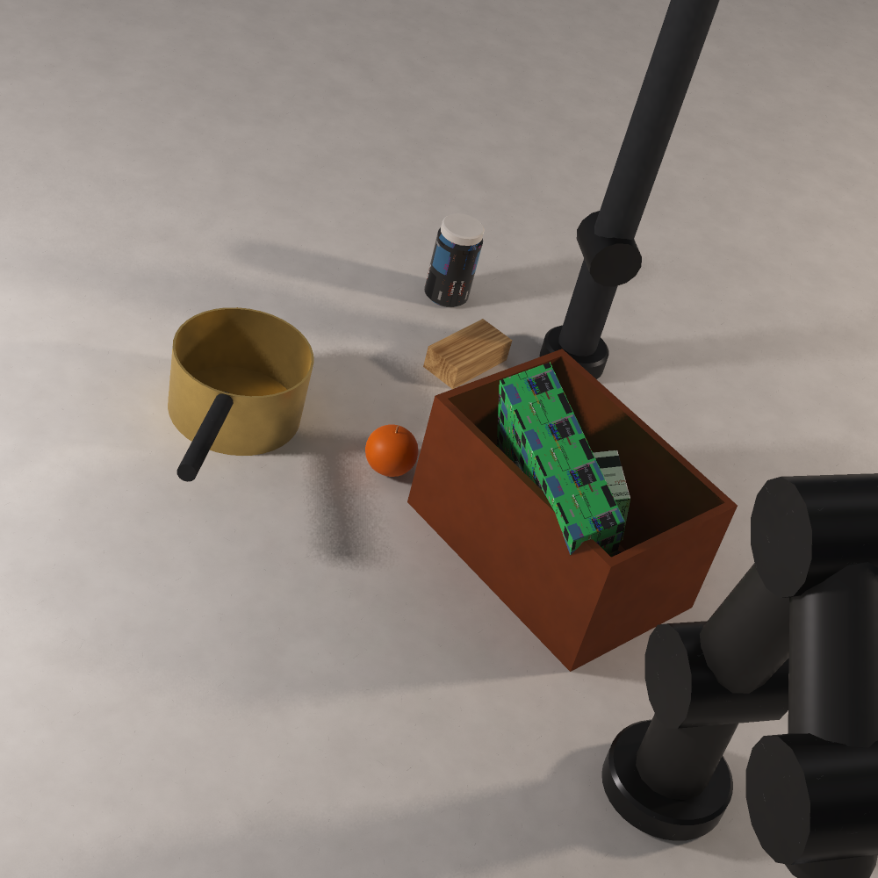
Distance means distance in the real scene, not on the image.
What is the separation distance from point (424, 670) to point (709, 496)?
375 mm

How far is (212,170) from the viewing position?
240.0 cm

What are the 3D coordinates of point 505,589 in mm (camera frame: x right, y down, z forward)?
(76, 172, 1853)

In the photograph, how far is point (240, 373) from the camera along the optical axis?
2064 millimetres

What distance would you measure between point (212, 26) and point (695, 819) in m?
1.649

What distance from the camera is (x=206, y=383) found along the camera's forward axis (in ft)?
6.685

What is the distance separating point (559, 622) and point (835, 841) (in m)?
0.569

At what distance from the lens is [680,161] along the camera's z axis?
2696 millimetres

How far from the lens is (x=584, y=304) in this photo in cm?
213.0

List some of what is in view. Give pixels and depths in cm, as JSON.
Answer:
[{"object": "jar", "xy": [454, 260], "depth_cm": 220.5}, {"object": "box", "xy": [557, 457], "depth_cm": 174.0}]

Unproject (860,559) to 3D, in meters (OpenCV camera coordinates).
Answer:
(0.344, 0.099, 1.329)

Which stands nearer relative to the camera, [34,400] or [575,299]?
[34,400]

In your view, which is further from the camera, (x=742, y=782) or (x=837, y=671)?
(x=742, y=782)

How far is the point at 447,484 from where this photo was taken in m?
1.879

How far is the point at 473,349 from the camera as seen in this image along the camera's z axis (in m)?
2.146

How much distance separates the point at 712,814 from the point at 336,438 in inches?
26.15

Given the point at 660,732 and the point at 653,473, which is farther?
the point at 653,473

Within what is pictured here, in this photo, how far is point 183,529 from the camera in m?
1.847
